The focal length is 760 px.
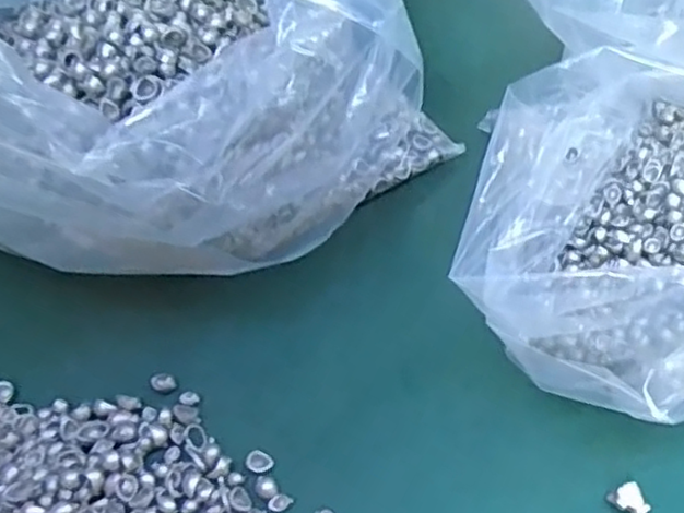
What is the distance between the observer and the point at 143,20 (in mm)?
416

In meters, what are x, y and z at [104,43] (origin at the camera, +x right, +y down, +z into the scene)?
(-0.109, -0.101, 0.387)

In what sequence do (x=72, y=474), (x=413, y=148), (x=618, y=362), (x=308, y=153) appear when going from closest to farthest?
(x=618, y=362)
(x=72, y=474)
(x=308, y=153)
(x=413, y=148)

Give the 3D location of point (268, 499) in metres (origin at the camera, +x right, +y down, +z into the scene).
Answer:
(-0.033, 0.115, 0.366)

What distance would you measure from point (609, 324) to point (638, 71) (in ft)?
0.456

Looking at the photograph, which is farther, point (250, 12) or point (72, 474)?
point (250, 12)

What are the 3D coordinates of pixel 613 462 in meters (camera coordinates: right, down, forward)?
(0.131, 0.099, 0.349)

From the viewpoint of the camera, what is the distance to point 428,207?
46.1 centimetres

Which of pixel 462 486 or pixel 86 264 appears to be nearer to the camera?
pixel 462 486

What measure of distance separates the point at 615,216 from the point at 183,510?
0.248 metres

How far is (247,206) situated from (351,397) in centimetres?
11.2

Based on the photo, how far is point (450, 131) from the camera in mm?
486

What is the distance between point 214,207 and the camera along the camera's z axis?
389 mm

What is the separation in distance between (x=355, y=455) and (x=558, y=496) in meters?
0.101

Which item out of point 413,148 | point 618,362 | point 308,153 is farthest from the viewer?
point 413,148

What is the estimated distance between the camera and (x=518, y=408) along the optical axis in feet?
1.245

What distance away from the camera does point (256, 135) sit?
1.299 ft

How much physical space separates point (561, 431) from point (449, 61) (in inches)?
10.89

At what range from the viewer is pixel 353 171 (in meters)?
0.456

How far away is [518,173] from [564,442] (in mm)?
135

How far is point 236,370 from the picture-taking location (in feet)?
1.359

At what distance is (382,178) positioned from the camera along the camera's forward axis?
0.465m

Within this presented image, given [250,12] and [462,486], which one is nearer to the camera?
[462,486]
